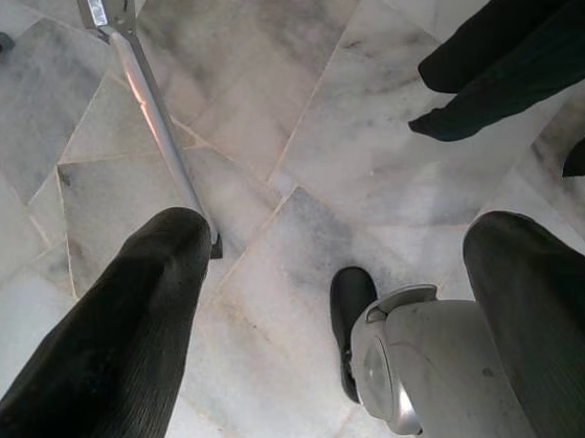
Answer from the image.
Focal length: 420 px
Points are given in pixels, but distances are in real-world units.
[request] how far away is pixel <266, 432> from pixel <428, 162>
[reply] 470mm
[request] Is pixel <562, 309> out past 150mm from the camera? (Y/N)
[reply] N
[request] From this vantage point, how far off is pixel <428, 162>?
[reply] 635mm
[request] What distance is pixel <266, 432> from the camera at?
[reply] 627mm
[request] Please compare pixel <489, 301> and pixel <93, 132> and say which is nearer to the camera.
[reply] pixel <489, 301>
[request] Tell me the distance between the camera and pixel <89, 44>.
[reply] 680mm
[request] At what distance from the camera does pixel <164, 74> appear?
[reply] 667mm
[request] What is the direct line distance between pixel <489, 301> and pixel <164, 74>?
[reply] 671mm
